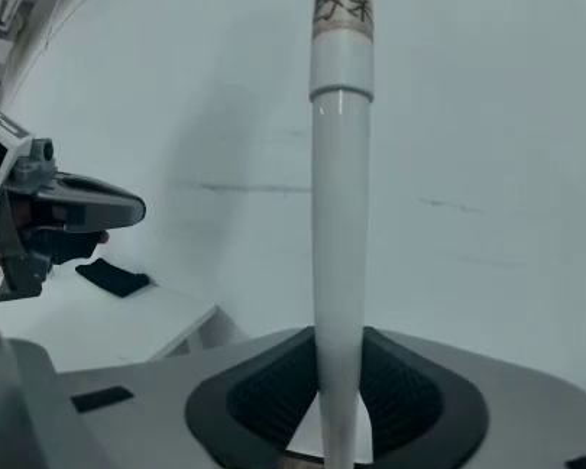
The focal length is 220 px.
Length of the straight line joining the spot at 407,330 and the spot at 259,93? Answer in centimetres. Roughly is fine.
59 cm
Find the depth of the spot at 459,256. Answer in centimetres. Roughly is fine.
33 cm
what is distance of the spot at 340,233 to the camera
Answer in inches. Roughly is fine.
3 in
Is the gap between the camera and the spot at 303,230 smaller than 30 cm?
No
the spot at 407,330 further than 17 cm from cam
Yes
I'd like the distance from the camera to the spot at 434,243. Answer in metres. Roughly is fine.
0.35 m
